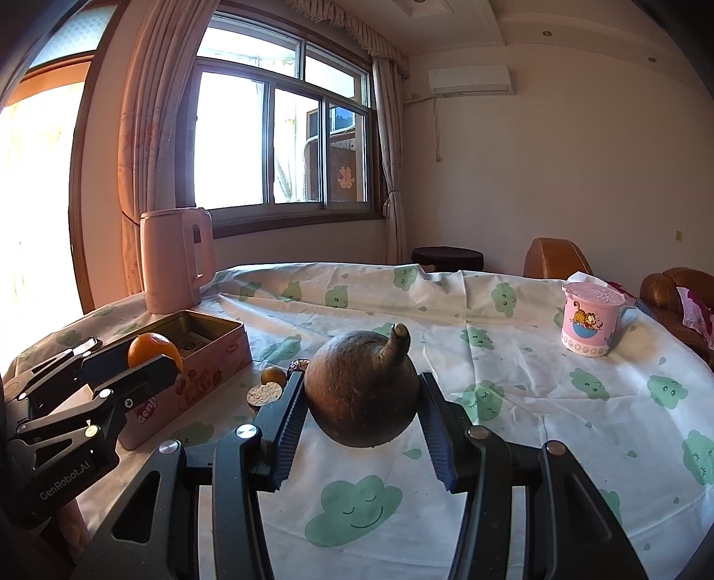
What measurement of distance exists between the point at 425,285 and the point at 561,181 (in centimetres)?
225.4

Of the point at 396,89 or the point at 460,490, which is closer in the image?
the point at 460,490

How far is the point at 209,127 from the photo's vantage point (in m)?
1.08

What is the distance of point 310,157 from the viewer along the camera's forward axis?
176.0cm

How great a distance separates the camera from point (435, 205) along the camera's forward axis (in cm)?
240.1

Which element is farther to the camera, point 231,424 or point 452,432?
point 231,424

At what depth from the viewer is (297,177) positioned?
171.3cm

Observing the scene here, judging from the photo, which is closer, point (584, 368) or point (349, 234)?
point (584, 368)

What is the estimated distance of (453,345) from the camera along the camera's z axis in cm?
33.1

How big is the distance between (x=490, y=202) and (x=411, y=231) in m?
0.84

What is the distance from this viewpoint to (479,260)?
1.96 metres

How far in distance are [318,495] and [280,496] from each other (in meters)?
0.03

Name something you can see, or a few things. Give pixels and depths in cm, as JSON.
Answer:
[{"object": "stem", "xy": [364, 393], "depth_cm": 9.1}, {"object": "pink cartoon cup", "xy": [589, 321], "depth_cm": 26.5}]

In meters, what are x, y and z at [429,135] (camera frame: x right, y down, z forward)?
(0.667, -1.654, 2.198)

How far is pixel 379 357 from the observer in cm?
9.5

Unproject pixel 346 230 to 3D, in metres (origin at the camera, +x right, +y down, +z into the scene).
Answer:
(-0.105, -0.593, 2.062)

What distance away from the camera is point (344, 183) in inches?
83.62

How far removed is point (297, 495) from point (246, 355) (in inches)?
7.68
